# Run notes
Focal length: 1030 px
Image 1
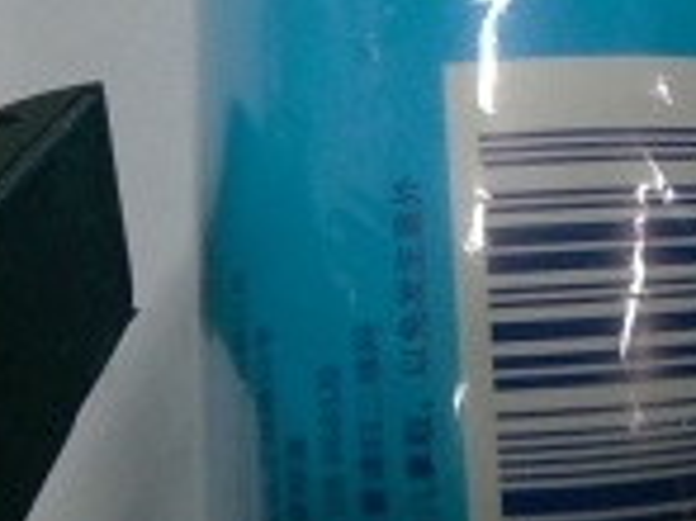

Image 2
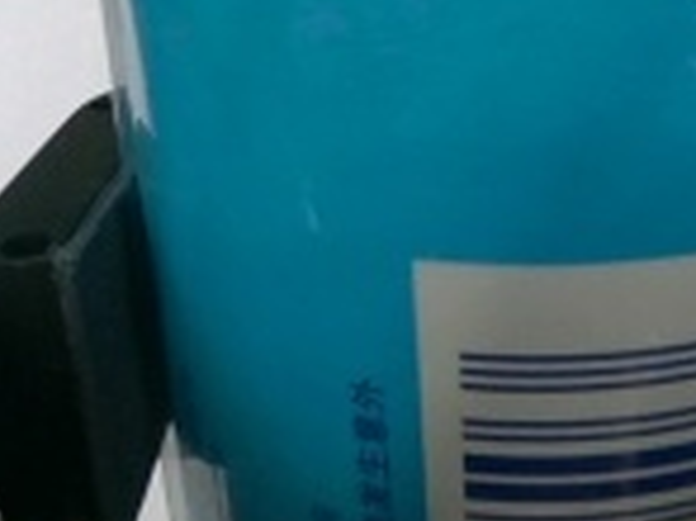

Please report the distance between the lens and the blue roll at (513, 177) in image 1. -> 7.1 cm
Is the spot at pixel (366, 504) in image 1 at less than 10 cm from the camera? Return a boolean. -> true
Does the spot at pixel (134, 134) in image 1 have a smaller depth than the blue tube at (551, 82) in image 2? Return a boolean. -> false
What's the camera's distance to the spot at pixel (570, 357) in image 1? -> 7.0 cm
